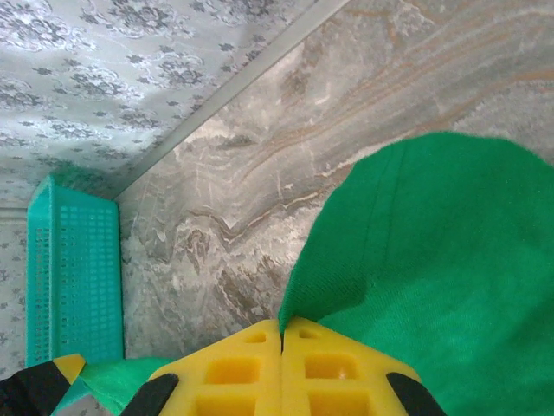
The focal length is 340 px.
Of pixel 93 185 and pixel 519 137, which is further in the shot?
pixel 93 185

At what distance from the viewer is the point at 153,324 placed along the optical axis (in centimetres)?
45.8

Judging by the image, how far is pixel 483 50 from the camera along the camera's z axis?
6.74 inches

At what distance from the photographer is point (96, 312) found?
50.6 cm

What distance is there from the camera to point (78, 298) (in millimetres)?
484

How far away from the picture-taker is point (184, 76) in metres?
0.353

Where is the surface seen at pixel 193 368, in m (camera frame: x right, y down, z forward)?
(-0.017, 0.032, 0.066)

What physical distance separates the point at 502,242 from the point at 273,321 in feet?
0.411

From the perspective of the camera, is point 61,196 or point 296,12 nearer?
point 296,12

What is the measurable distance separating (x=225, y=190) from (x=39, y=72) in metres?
0.205

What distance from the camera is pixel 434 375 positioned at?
0.173m

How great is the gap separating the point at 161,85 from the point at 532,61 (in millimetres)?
325

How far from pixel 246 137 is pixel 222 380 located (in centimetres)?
26.6

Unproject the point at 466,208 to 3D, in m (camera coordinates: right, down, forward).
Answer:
(0.091, 0.000, 0.162)

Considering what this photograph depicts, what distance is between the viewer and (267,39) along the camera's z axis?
31.2 centimetres

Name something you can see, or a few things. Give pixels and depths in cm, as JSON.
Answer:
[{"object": "green cloth", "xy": [433, 251], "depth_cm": 16.6}, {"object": "patterned backdrop", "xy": [131, 52], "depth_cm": 30.7}]

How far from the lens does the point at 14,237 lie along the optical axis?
67.0 centimetres
